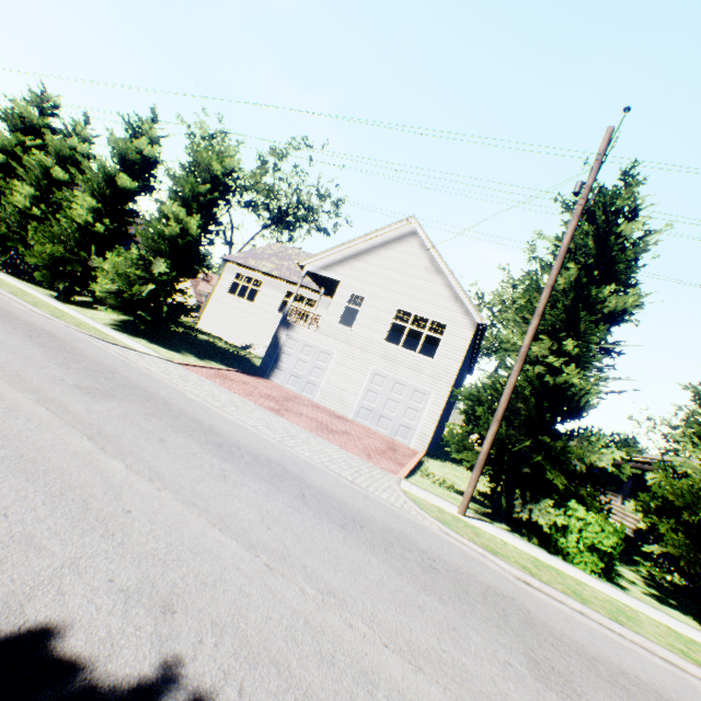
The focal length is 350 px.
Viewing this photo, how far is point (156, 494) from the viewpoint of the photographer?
13.1 feet

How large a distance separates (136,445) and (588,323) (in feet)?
40.0

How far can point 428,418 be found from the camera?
55.2 feet

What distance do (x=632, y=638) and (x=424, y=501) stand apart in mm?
4304

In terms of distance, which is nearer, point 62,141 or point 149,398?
point 149,398

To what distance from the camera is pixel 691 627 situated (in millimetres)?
8156

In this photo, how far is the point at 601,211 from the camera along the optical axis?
1201 centimetres

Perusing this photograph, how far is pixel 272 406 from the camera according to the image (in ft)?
44.8

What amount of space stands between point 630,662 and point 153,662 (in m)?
6.60

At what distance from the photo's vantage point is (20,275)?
65.9 ft

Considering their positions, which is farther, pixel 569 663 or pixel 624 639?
pixel 624 639

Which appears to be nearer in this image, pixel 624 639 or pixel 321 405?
pixel 624 639

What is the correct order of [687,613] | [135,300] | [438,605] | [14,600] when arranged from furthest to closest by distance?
[135,300]
[687,613]
[438,605]
[14,600]

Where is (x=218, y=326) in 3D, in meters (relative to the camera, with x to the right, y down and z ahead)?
(-10.41, -1.86, 27.64)

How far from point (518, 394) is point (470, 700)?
361 inches

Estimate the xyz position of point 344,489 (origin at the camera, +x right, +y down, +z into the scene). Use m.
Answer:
(-0.13, 2.88, 7.28)

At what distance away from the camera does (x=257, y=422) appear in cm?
985

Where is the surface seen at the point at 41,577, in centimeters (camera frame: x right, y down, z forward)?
(-208, 153, 236)

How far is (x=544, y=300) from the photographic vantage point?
9.75 metres

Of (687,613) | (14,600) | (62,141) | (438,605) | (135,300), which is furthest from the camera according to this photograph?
(62,141)

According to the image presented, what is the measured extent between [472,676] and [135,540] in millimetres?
3333

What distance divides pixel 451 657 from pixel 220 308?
27810 millimetres

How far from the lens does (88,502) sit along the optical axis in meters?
3.34
